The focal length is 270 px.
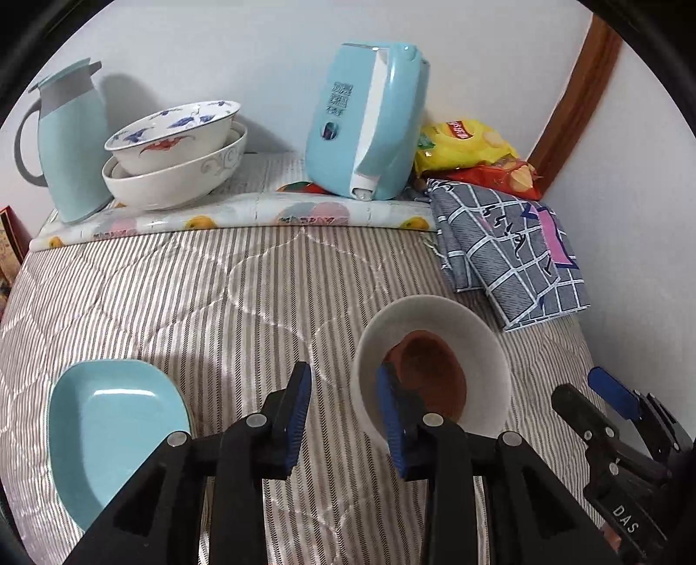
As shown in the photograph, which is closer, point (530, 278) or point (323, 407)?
point (323, 407)

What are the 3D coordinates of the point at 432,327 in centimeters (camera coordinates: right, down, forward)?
(6.9, 2.0, 20.0)

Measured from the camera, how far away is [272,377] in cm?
19.7

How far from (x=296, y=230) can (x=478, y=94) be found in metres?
0.411

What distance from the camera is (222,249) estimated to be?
25.3 cm

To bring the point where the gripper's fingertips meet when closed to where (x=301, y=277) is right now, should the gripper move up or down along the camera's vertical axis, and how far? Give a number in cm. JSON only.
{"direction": "up", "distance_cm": 5.9}

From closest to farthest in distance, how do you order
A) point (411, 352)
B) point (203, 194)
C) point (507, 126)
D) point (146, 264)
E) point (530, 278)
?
point (411, 352)
point (146, 264)
point (203, 194)
point (530, 278)
point (507, 126)

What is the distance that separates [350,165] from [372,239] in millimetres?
90

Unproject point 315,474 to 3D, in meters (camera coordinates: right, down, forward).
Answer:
(-0.020, 0.124, 0.164)

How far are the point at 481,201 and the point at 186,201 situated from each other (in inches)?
13.52

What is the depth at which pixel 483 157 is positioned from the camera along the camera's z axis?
31.8cm

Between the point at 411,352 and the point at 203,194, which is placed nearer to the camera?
the point at 411,352

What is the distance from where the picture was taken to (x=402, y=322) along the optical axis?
0.190 meters

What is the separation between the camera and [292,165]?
14.09 inches

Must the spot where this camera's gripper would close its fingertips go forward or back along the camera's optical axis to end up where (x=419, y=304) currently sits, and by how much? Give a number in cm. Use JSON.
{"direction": "forward", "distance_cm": 5.9}

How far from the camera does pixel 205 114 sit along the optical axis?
27.5 centimetres

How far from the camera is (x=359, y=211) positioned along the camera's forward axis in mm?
281

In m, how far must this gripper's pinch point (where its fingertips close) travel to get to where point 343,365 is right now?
0.084

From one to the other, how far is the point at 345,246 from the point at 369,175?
0.086 metres

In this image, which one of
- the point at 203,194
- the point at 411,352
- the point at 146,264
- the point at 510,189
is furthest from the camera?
the point at 510,189

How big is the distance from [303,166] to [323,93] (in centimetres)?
12.8

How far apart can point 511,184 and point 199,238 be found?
1.361ft

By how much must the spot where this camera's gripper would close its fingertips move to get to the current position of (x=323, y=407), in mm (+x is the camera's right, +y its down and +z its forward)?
(-15, 45, 62)

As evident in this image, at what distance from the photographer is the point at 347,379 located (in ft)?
0.680

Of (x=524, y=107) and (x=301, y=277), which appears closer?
(x=301, y=277)

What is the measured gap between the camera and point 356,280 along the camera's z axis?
26.3 cm

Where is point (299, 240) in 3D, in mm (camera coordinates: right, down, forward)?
(-48, -67, 277)
